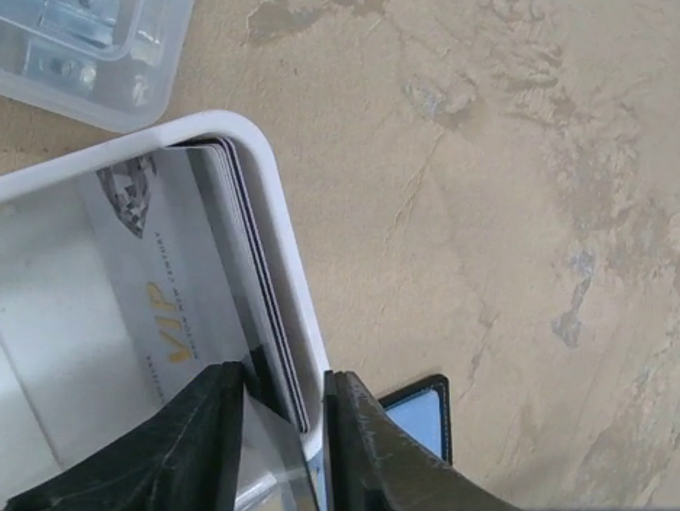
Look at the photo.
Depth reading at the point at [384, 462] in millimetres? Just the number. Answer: 87
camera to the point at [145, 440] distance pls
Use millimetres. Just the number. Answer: 93
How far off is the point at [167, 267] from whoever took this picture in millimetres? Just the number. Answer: 163
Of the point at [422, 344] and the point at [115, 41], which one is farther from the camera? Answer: point at [422, 344]
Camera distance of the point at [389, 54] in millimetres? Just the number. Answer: 254
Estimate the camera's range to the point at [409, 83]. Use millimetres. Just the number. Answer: 263
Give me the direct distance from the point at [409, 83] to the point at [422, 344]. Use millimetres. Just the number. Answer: 116
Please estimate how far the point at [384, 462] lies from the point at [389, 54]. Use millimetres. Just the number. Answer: 200
